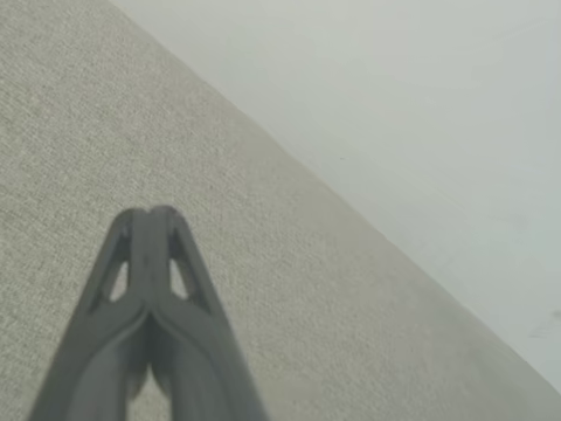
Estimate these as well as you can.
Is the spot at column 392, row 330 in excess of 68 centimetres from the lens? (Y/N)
N

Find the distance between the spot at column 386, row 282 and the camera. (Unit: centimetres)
roughly 45.6 centimetres

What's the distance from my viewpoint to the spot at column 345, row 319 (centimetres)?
roughly 36.9 centimetres

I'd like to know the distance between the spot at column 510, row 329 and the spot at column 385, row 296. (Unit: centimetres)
roughly 60.9 centimetres

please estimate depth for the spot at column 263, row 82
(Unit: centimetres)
roughly 69.0 centimetres

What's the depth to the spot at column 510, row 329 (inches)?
roughly 38.1 inches

